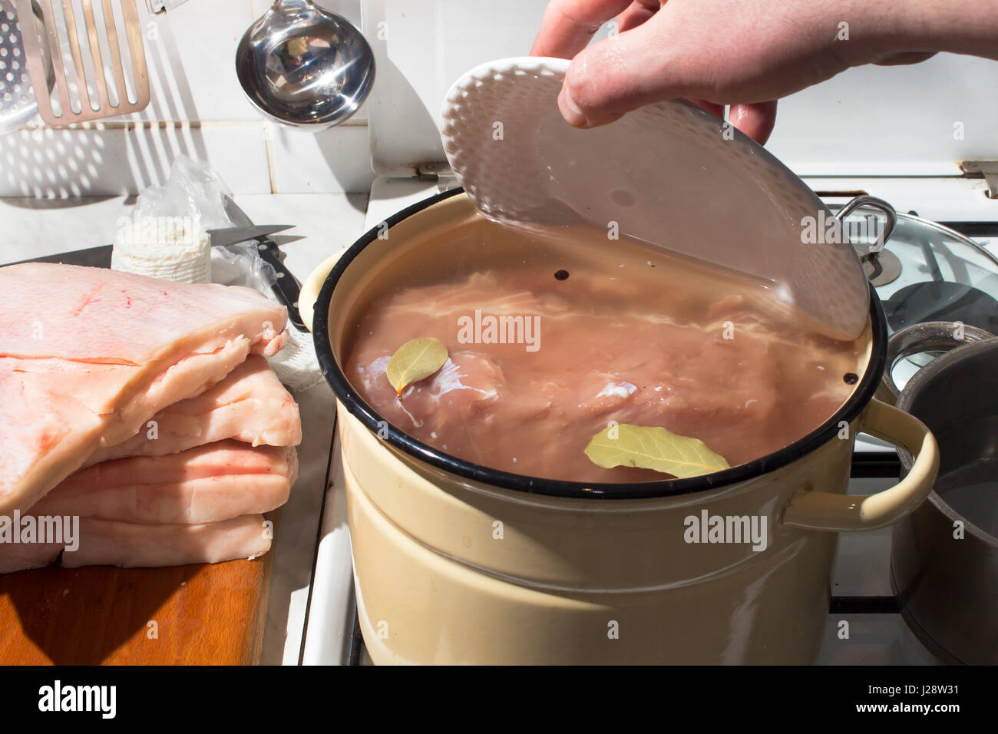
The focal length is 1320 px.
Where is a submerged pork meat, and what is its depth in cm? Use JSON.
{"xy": [593, 371], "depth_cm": 60.8}
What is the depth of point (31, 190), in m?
0.952
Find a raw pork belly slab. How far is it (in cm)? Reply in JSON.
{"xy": [179, 487], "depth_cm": 66.7}
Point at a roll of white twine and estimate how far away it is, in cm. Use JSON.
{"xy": [165, 252], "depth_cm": 79.5}
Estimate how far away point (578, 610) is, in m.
0.520
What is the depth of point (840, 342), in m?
0.596
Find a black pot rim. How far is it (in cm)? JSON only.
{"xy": [576, 487], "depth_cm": 47.9}
